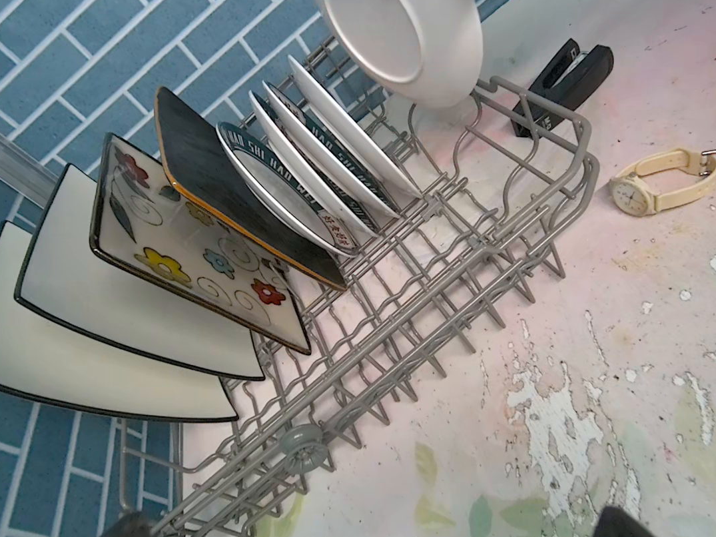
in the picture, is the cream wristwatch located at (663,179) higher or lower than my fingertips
higher
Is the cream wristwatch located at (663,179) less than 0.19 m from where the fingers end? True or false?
false
